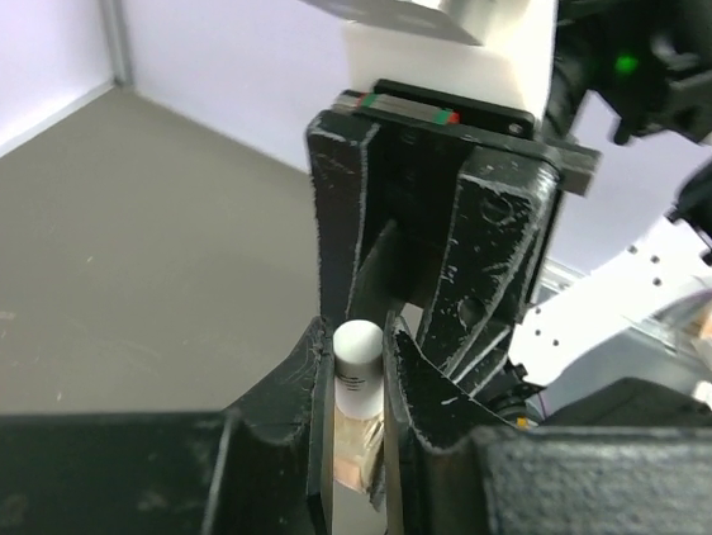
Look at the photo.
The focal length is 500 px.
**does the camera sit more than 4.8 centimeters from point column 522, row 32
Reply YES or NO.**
YES

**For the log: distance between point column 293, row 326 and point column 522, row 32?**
In the real scene, point column 293, row 326 and point column 522, row 32 are separated by 55.3 centimeters, point to point.

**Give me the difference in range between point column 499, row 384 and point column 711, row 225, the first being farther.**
From the camera, point column 499, row 384 is more distant than point column 711, row 225 by 8.8 centimeters.

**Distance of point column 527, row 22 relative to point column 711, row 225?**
Measured in 3D, the distance from point column 711, row 225 to point column 527, row 22 is 37.2 centimeters.

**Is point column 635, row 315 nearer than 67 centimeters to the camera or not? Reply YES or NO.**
YES

